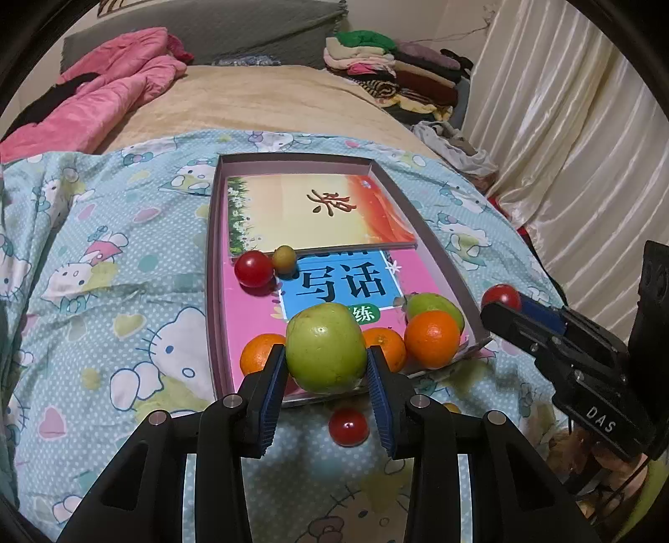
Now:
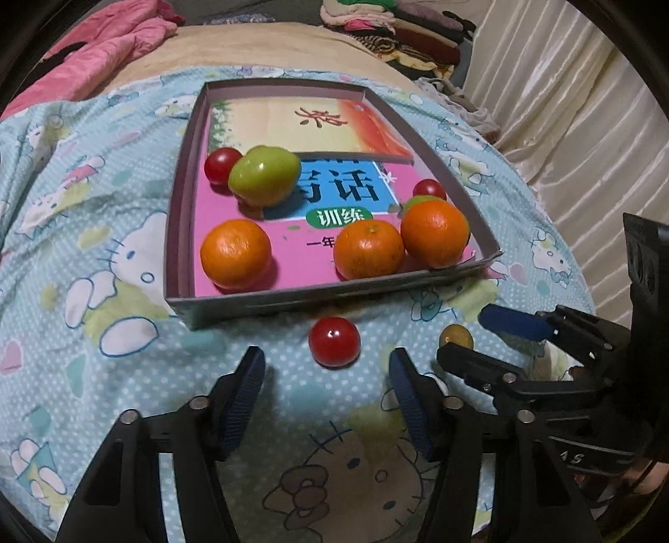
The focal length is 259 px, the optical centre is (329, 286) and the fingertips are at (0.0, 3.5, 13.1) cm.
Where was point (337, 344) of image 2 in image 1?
[351, 432]
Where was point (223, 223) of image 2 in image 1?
[258, 336]
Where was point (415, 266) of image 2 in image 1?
[415, 363]
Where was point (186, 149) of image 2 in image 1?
[210, 243]
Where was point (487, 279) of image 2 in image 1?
[478, 359]
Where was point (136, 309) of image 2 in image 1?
[182, 402]
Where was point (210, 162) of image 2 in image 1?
[240, 266]
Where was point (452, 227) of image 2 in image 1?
[446, 340]
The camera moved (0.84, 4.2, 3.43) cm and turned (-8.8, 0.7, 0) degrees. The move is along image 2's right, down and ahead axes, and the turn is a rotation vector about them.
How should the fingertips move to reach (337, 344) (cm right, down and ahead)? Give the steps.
In image 1: (351, 432)
Lens distortion: too large to triangulate
Depth ≈ 12.8 cm
Right of the camera = (x − centre x) × depth / focal length = (337 − 329) × 12.8 / 259 = 0.4 cm
Down from the camera = (y − centre y) × depth / focal length = (344 − 286) × 12.8 / 259 = 2.9 cm
From the fingertips = (right, down, depth) − fingertips = (0.4, 2.9, 12.8) − (0.0, 3.5, 13.1) = (0.4, -0.6, -0.3) cm
Is that point where the fingertips would close? yes
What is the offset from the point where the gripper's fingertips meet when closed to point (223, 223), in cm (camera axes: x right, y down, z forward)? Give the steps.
In image 1: (258, 336)
Lens distortion: too large to triangulate
Depth ≈ 12.4 cm
Right of the camera ≈ -5.5 cm
Down from the camera ≈ -3.3 cm
From the fingertips = (right, down, depth) − fingertips = (-5.5, -3.3, 12.4) − (0.0, 3.5, 13.1) = (-5.5, -6.8, -0.7) cm
Is that point where the fingertips would close? no
